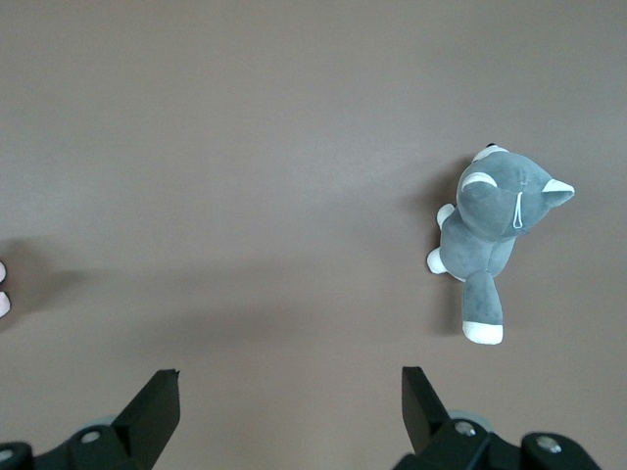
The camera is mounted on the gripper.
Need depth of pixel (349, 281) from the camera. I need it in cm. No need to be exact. 62 cm.
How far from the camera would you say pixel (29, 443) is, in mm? 618 mm.
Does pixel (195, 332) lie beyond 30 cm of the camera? Yes.
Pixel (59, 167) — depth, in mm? 587 mm.
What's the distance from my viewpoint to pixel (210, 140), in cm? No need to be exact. 59 cm.
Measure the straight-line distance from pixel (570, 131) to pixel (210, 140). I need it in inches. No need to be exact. 23 in.
